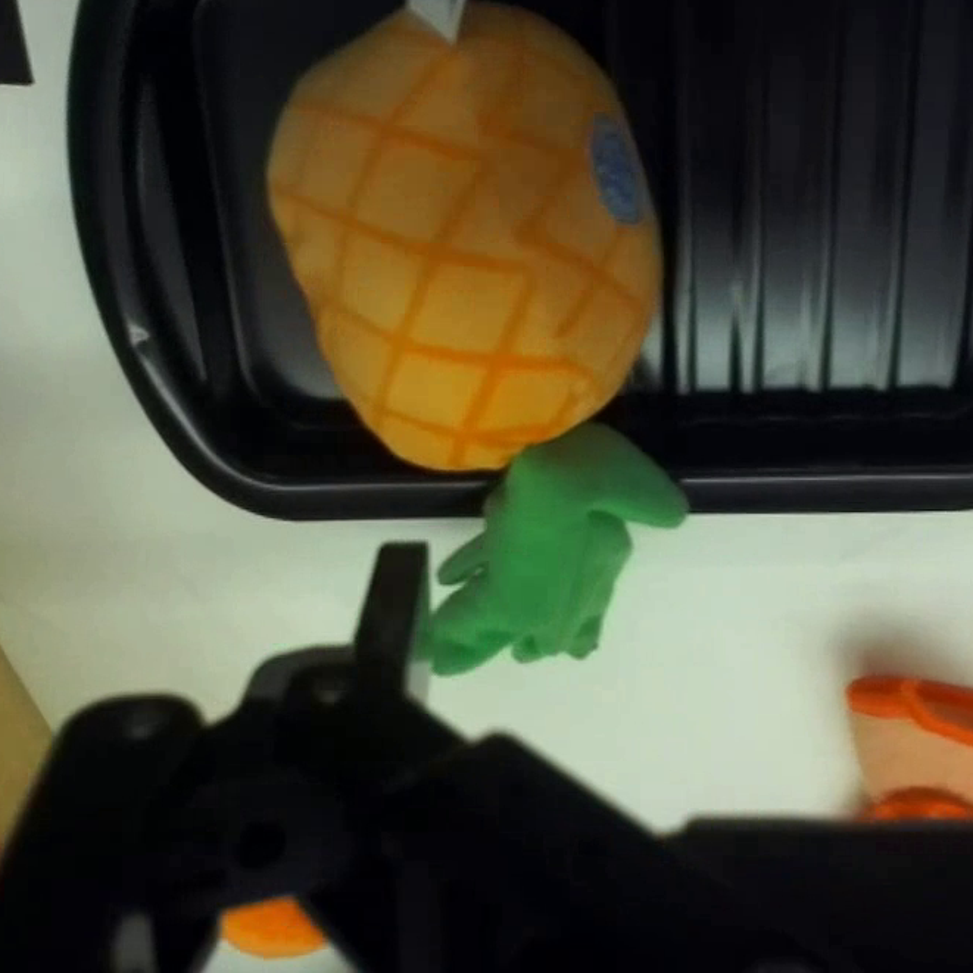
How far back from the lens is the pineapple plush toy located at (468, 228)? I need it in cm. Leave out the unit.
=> 20.5
